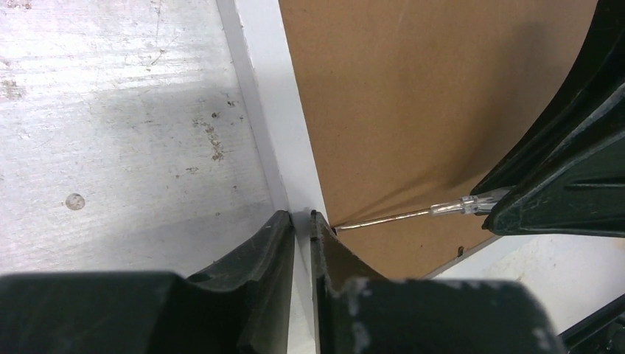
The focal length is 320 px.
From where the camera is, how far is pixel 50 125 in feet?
0.400

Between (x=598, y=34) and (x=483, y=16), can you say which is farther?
(x=483, y=16)

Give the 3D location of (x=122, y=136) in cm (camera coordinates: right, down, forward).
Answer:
(-7.9, -1.9, 13.3)

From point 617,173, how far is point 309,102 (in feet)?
0.451

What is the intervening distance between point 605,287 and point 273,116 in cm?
45.8

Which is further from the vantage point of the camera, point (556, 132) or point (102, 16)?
point (556, 132)

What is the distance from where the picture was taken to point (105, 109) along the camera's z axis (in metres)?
0.129

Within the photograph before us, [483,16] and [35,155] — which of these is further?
[483,16]

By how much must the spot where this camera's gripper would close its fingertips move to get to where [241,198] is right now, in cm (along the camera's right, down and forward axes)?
(-3.0, -0.8, 1.1)

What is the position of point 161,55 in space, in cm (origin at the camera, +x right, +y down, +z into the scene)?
(-6.3, -5.3, 13.3)

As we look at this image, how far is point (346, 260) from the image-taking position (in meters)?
0.086

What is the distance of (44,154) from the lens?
0.404 feet

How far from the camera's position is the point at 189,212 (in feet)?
0.496

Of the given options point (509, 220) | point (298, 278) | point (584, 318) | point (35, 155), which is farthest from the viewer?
point (584, 318)

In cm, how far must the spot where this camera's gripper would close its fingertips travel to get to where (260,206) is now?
2.7

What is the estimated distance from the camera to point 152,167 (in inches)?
5.54

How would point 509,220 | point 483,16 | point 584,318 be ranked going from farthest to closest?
point 584,318
point 483,16
point 509,220

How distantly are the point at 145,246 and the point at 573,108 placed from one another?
20.7 centimetres

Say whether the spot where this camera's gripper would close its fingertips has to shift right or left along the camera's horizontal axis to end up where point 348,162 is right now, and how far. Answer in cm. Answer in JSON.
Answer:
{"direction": "right", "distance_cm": 2.6}

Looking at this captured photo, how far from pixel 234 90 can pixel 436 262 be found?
176mm

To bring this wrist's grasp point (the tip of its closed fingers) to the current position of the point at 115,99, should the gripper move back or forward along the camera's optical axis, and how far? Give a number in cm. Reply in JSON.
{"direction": "back", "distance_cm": 2.0}

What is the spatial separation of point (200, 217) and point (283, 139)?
56 millimetres

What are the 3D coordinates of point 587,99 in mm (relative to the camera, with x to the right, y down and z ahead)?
(125, -37, 142)

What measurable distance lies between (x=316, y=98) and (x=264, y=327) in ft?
0.380

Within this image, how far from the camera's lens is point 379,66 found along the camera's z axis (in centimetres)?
17.4

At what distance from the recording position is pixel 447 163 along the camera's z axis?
211 millimetres

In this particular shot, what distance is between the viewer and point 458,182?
0.220 metres
